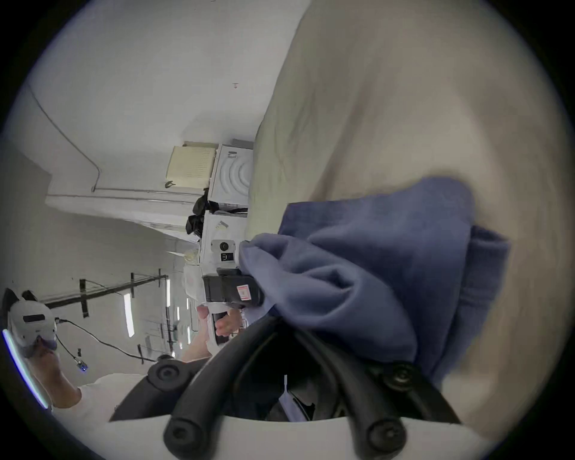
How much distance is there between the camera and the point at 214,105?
100.7 cm

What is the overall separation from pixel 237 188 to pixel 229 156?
326mm

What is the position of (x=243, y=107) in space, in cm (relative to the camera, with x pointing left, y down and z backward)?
(33.3, -93.9, -105.5)

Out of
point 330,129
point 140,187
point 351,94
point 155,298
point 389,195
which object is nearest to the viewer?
point 389,195

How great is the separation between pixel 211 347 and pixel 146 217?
268.4 cm

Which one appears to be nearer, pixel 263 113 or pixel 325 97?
pixel 325 97

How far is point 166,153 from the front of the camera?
1.531 metres

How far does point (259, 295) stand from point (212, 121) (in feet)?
5.084

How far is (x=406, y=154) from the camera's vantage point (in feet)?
0.260

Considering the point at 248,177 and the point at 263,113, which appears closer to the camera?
the point at 263,113

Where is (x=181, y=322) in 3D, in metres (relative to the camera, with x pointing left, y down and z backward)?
(3.939, 3.405, -4.945)

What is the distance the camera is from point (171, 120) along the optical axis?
41.87 inches

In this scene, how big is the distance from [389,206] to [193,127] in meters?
1.718

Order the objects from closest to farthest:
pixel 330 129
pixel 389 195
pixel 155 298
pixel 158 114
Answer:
pixel 389 195
pixel 330 129
pixel 158 114
pixel 155 298

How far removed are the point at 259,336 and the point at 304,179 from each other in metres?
0.198

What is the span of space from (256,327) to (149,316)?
7263mm

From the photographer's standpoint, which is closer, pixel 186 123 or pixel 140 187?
pixel 186 123

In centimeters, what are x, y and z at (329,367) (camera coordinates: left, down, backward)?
(-1.6, 5.3, -5.0)

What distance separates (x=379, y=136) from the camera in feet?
0.321

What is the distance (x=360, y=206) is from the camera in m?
0.112

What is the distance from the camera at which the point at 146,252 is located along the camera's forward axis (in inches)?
187.62

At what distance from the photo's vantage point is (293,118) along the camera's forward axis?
29.2 centimetres

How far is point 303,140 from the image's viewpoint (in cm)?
23.6
